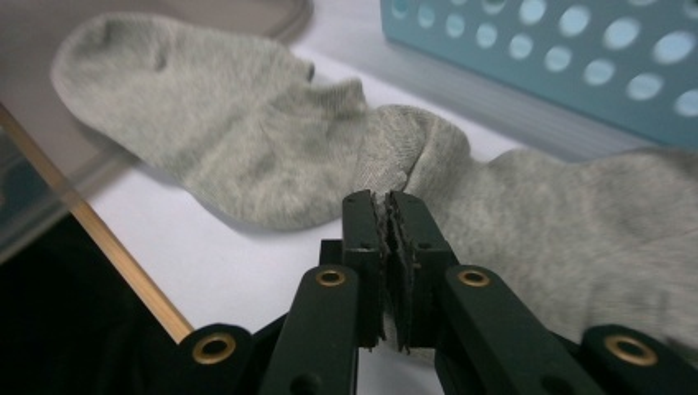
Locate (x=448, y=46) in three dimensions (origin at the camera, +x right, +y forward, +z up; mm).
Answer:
(47, 167, 70)

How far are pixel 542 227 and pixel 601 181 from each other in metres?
0.02

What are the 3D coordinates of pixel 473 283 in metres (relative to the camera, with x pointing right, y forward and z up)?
(0.022, 0.064, -0.015)

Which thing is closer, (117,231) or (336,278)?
(336,278)

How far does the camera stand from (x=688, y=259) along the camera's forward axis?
0.288 ft

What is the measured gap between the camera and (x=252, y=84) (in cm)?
16.4

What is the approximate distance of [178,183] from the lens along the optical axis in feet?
0.50

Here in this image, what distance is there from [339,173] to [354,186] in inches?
0.60

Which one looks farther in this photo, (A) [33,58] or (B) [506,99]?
(A) [33,58]

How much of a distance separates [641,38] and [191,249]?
17.0cm

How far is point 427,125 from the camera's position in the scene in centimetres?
11.2

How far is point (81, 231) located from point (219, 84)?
0.09m

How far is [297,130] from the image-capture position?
14.8 cm

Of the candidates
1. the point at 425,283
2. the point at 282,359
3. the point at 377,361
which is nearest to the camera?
the point at 282,359

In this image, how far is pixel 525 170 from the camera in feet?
0.37

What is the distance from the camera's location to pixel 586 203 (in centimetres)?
10.1

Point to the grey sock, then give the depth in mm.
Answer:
[568, 223], 98 mm

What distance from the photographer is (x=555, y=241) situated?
98 millimetres
